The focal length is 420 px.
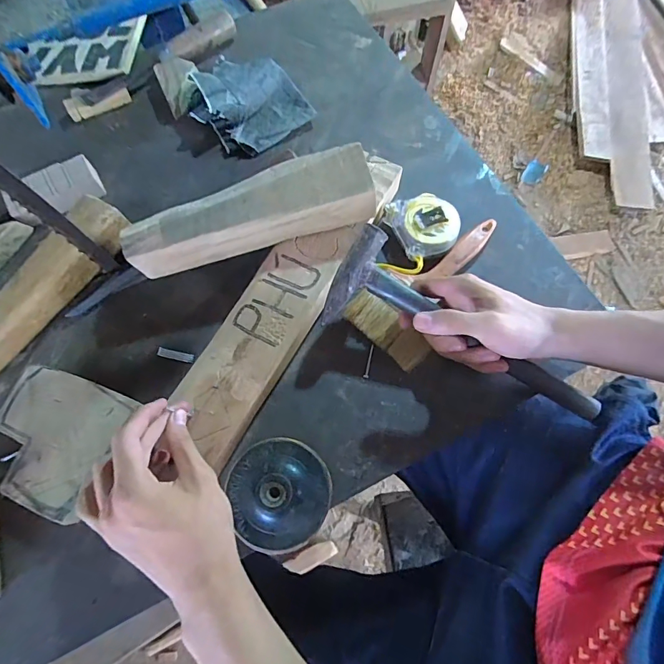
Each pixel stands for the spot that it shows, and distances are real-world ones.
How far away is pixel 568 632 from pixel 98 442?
0.406 meters

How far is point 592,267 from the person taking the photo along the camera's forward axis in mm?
1317

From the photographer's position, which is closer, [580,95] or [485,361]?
[485,361]

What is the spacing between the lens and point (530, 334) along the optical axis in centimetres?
34.1

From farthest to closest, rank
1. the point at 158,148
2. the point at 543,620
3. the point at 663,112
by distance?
the point at 663,112 → the point at 158,148 → the point at 543,620

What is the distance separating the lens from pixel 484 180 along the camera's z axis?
0.490 m

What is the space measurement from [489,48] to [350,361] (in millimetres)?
1717

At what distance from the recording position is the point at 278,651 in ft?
0.902

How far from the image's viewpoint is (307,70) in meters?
0.566

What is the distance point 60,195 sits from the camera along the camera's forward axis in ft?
1.526

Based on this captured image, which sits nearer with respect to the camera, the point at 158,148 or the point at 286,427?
the point at 286,427

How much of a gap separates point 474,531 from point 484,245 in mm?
291

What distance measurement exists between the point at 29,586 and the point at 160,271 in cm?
29.0

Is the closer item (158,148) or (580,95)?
(158,148)

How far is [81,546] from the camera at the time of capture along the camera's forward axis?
36.4cm

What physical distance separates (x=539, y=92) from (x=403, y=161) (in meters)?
1.436

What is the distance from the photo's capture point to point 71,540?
14.38 inches

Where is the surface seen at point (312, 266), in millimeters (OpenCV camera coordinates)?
(-19, -65, 419)

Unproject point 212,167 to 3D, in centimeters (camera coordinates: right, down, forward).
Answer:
(-14.3, -19.7, 50.8)

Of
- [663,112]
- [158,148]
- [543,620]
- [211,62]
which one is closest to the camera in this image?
[543,620]

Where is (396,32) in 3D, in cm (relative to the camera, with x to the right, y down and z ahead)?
(19.5, -90.4, 128.1)

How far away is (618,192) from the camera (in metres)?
1.398

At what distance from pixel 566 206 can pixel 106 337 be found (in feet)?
4.775
